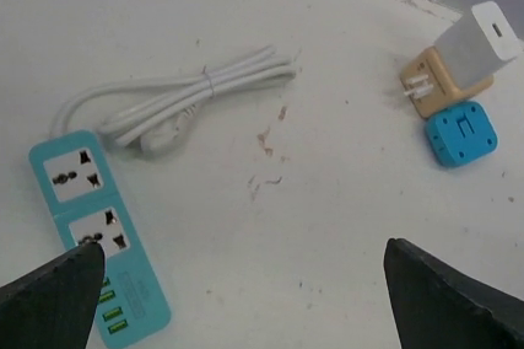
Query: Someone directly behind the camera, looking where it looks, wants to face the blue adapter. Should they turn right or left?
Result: right
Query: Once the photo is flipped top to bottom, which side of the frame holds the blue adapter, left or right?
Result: right
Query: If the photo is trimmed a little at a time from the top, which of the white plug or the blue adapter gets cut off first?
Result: the white plug
